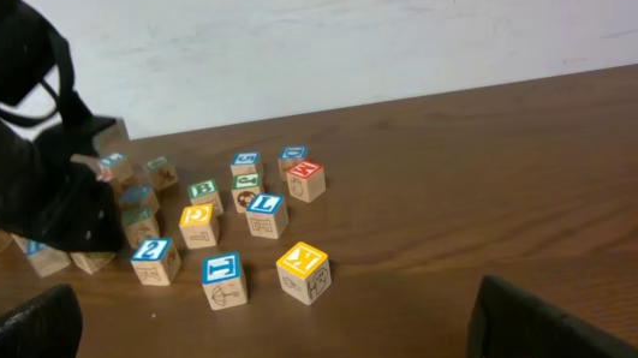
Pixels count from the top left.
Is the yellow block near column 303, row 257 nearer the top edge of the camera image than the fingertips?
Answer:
yes
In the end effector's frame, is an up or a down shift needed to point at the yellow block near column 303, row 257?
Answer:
down
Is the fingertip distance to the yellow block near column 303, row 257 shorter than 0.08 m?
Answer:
no
